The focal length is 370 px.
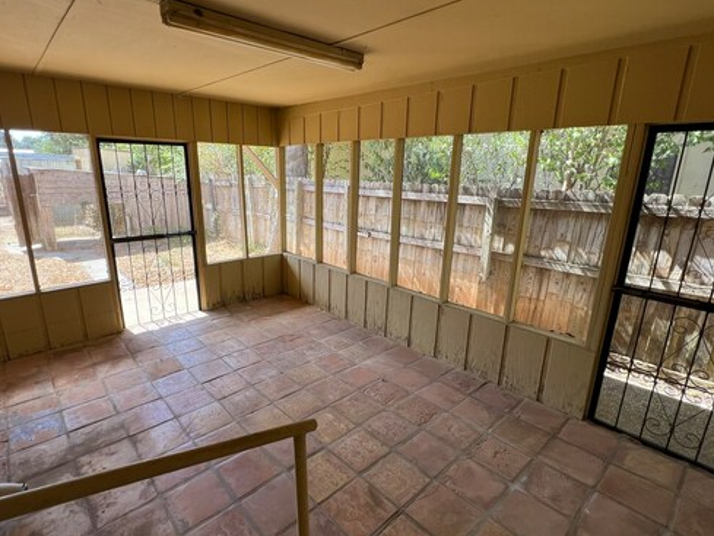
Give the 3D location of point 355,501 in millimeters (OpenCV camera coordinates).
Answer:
(-16, 1276, 2047)

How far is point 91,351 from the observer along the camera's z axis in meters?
3.53

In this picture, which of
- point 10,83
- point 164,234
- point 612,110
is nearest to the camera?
point 612,110

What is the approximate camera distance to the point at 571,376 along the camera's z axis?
286cm

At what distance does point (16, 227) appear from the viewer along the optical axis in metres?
3.19

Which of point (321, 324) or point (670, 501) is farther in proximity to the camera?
point (321, 324)

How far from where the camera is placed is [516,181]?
9.98ft

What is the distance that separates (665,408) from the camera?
285 centimetres

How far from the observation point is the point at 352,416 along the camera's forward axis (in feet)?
8.99

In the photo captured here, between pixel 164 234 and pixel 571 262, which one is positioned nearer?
pixel 571 262

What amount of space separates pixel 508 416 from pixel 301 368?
1.72 meters

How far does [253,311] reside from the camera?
4.71 metres

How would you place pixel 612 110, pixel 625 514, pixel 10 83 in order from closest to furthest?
pixel 625 514
pixel 612 110
pixel 10 83

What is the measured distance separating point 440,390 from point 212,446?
2438mm

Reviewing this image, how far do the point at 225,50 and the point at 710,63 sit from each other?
9.16 ft

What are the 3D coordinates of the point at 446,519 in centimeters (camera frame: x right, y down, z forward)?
(46, 131, 198)

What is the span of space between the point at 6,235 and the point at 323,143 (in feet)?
10.6

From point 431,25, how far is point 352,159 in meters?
2.10

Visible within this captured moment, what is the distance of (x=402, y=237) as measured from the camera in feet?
12.6

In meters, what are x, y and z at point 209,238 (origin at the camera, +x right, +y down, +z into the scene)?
(-1.88, -0.37, 4.63)

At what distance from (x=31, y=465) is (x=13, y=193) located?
7.71ft

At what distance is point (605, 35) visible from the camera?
2.17m

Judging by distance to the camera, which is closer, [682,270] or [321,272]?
[682,270]
